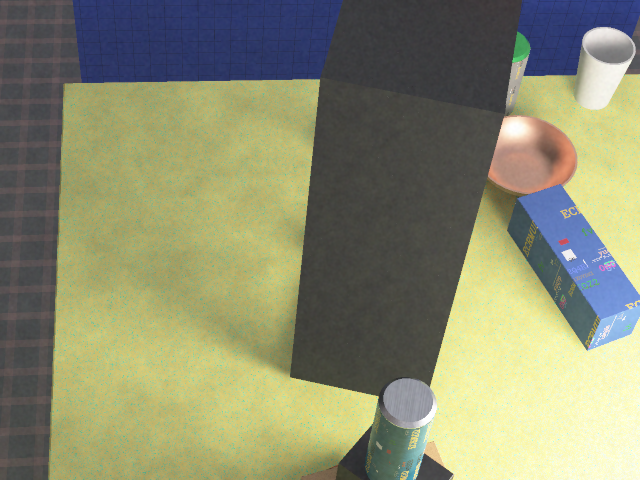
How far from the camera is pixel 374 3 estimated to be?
119.5 centimetres

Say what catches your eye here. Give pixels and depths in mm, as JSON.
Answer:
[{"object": "can", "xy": [400, 429], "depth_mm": 1140}, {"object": "box", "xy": [574, 267], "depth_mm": 1585}]

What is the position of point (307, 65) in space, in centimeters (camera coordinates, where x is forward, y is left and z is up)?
(232.4, 2.3, 31.7)

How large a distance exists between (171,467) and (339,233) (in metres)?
0.36

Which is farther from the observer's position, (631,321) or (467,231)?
(631,321)

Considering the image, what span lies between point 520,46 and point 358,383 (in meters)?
0.54

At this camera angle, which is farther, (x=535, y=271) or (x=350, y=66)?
(x=535, y=271)

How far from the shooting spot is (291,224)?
1.68 meters

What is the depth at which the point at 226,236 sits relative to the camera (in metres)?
1.66

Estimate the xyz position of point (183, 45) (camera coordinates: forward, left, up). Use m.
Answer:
(2.256, 0.241, 0.343)

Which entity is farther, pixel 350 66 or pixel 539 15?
pixel 539 15

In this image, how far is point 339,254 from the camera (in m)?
1.33

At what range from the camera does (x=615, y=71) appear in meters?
1.77

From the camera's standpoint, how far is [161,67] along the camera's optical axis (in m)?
2.29

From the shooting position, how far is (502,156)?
5.827 feet

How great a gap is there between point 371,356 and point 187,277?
0.29m

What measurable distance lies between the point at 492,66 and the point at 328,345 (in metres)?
0.44

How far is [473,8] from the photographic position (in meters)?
1.20
